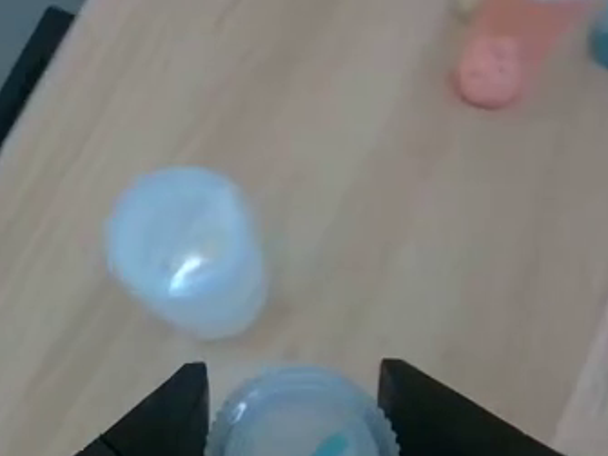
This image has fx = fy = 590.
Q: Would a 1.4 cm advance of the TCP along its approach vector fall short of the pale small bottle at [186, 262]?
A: Yes
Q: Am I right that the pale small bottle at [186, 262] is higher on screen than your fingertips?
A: Yes
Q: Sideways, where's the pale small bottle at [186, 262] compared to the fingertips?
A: 2.1 cm to the left
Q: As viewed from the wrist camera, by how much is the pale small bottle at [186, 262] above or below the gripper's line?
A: 1.8 cm up
